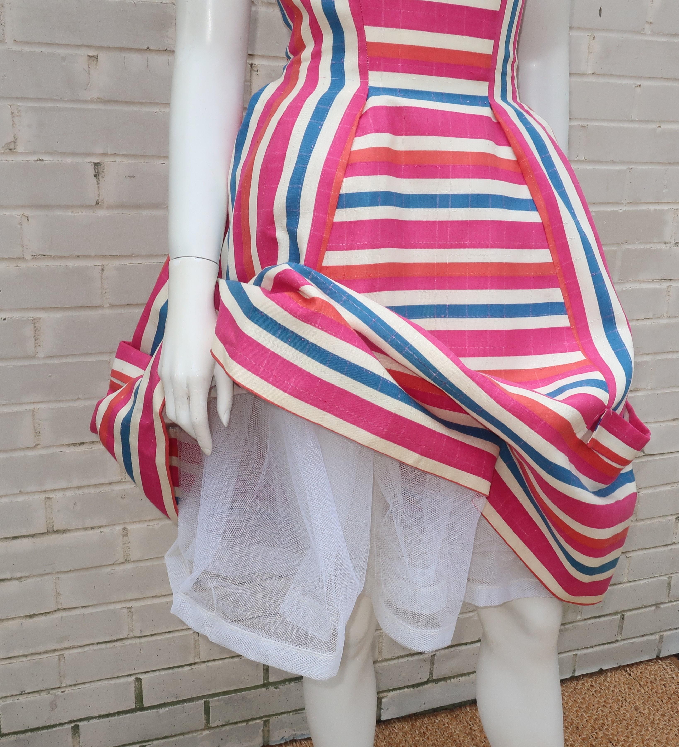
[INFO] farther object (the white tulle crinoline | the brick at (92, 129)): The brick
[INFO] the brick at (92, 129) tip-to-tip length: 20 cm
[INFO] the white tulle crinoline at (323, 542) → the brick at (92, 129) length: 70 cm
[INFO] the mannequin hand real-world length: 19 cm
